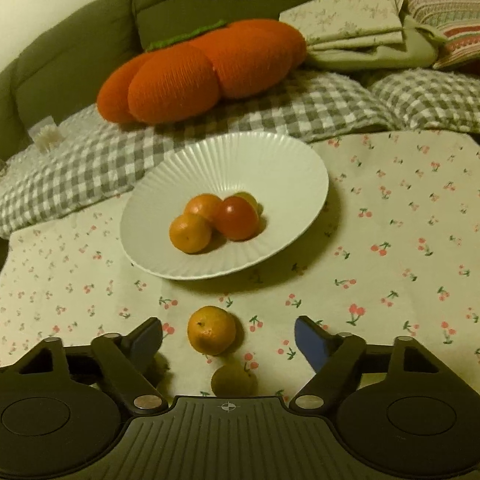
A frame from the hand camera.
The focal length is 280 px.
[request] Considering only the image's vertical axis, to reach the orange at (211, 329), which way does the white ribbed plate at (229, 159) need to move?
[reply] down
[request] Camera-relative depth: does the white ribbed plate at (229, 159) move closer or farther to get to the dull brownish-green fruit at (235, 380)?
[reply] closer
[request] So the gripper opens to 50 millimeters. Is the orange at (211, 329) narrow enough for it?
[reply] yes
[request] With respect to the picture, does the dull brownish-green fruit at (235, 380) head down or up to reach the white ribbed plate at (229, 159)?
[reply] up
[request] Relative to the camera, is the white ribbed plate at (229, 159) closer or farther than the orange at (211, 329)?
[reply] farther
